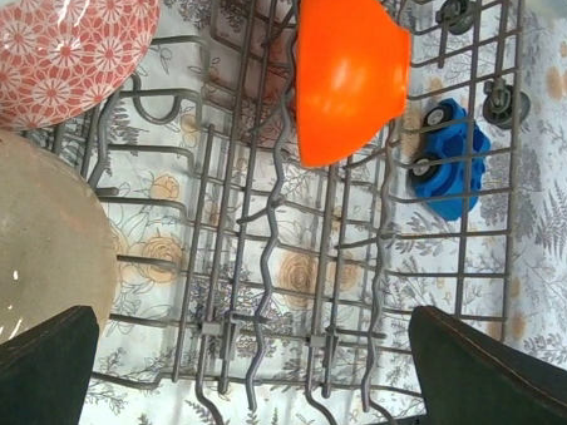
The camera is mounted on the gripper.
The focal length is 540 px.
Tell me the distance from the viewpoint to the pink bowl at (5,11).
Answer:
18.0 cm
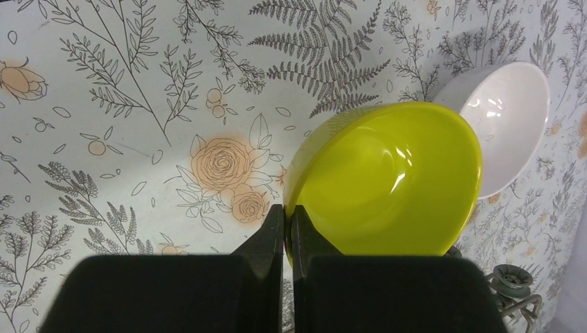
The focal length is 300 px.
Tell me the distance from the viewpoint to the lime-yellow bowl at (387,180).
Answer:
19.2 cm
